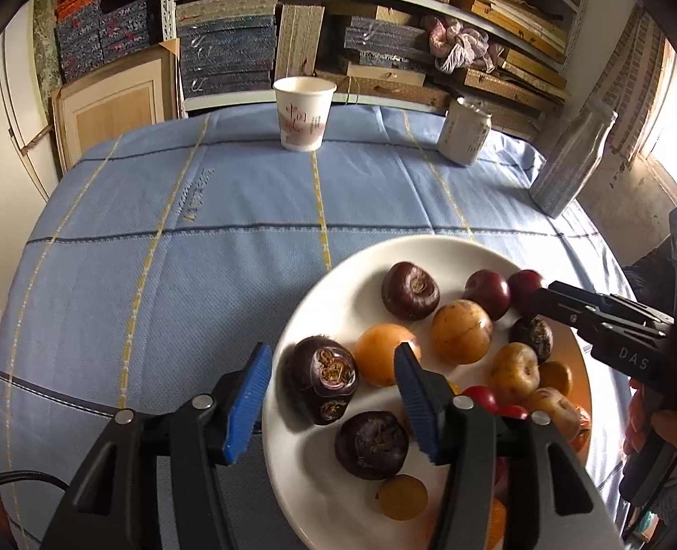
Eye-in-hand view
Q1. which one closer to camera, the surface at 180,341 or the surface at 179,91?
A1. the surface at 180,341

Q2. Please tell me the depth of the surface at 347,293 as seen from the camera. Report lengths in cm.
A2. 18cm

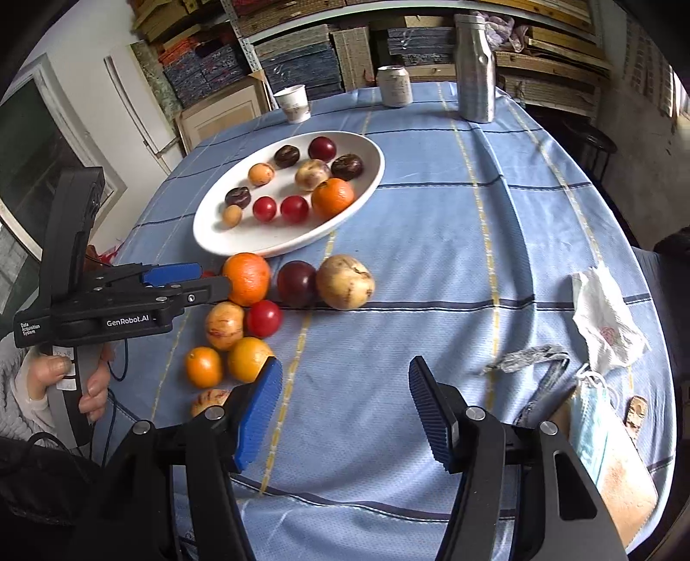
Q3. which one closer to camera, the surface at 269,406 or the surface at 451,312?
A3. the surface at 269,406

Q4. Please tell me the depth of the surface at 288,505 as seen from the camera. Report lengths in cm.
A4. 13cm

